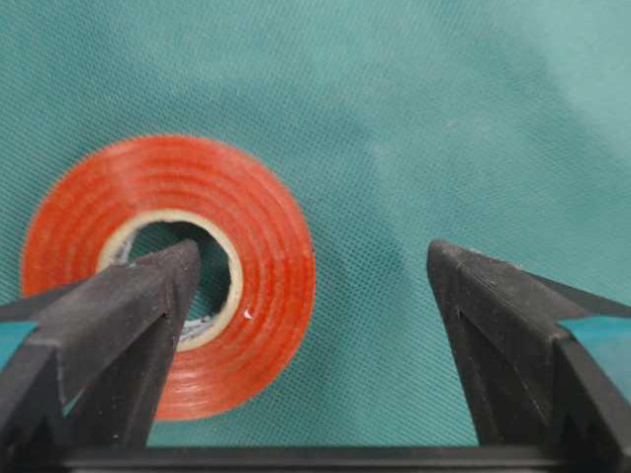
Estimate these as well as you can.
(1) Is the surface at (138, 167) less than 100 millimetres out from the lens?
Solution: no
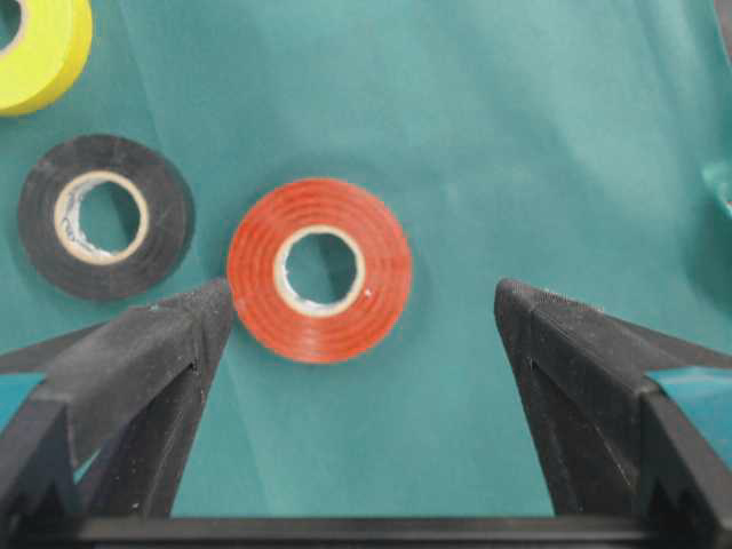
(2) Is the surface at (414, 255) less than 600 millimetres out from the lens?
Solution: yes
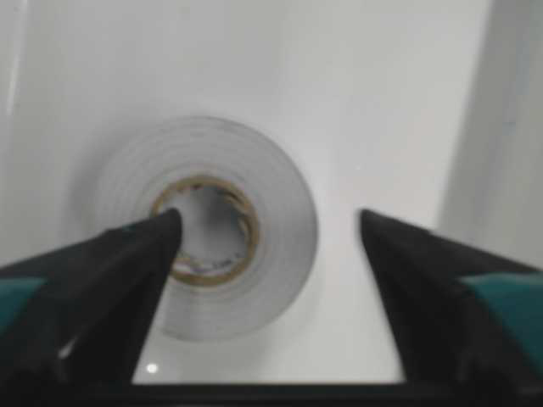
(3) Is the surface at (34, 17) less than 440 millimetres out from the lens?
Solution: yes
